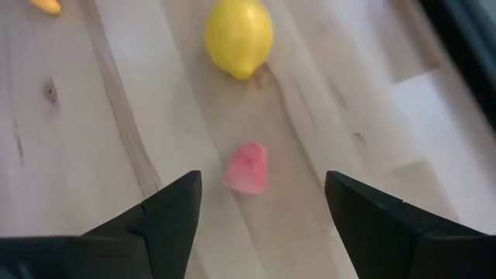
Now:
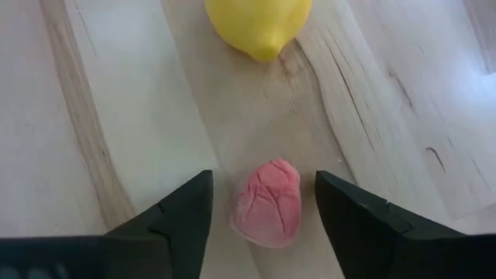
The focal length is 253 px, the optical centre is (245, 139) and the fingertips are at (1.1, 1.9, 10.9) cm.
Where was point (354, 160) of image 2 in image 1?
[306, 142]
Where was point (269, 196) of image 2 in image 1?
[247, 162]
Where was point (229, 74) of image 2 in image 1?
[221, 88]
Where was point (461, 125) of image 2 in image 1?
[377, 118]
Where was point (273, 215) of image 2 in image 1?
[249, 173]
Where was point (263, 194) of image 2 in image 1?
[243, 161]
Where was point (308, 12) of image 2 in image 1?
[270, 44]
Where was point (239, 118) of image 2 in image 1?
[227, 118]
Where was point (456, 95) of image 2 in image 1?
[374, 98]
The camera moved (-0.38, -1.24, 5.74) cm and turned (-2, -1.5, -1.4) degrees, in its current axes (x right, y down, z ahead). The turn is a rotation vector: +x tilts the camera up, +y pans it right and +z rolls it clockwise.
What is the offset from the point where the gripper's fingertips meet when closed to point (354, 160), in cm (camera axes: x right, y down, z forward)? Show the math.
Match in image 1: (306, 142)
Lens distortion: small
With the camera's turn undone = (306, 142) rotated by (2, 1.5, 1.4) degrees = (313, 135)
Disparity in x = 313 - 354 = -41 px
Pixels from centre = 313 - 245 = 68 px
Depth = (focal length * move right - pixels from centre * move ahead) / disparity = (253 * (-0.38) - 68 * 5.74) / (-41) = (-96.14 - 390.32) / (-41) = -486.46 / (-41) = 11.9 cm
Right of the camera = (x - centre x) * depth / focal length = (354 - 245) * 11.9 / 253 = 5.1 cm
Down from the camera = (y - centre y) * depth / focal length = (160 - 139) * 11.9 / 253 = 1.0 cm
From the fingertips = (right, down, depth) - fingertips = (5.1, 1.0, 11.9) - (1.1, 1.9, 10.9) = (4.0, -0.9, 1.0) cm
Would closing now pinch that exact spot? maybe
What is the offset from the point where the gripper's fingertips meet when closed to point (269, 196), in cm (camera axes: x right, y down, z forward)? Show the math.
Match in image 1: (247, 162)
Lens distortion: small
With the camera's turn undone = (247, 162) rotated by (2, 1.5, 1.4) degrees = (253, 153)
Disparity in y = 153 - 196 = -43 px
Pixels from centre = 153 - 139 = 14 px
Depth = (focal length * move down - pixels from centre * move ahead) / disparity = (253 * (-1.24) - 14 * 5.74) / (-43) = (-313.72 - 80.36) / (-43) = -394.08 / (-43) = 9.2 cm
Right of the camera = (x - centre x) * depth / focal length = (269 - 245) * 9.2 / 253 = 0.9 cm
Down from the camera = (y - centre y) * depth / focal length = (196 - 139) * 9.2 / 253 = 2.1 cm
From the fingertips = (right, down, depth) - fingertips = (0.9, 2.1, 9.2) - (1.1, 1.9, 10.9) = (-0.2, 0.2, -1.7) cm
Would closing now pinch that exact spot? yes
